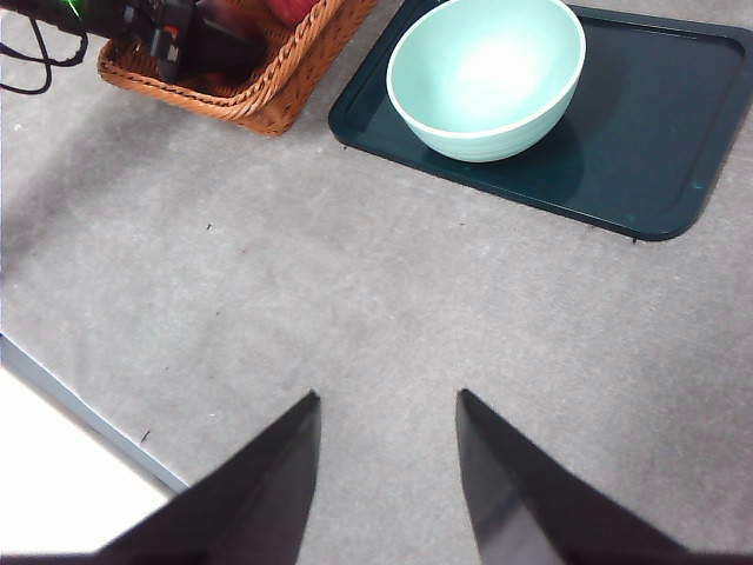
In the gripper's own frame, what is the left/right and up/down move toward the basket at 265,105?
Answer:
left 0.085 m; up 0.052 m
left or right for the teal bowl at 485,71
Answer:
right
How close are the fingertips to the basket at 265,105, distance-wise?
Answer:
0.306 m
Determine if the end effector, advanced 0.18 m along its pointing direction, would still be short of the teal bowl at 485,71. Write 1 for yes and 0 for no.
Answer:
1
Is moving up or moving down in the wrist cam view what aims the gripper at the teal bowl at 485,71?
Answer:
up
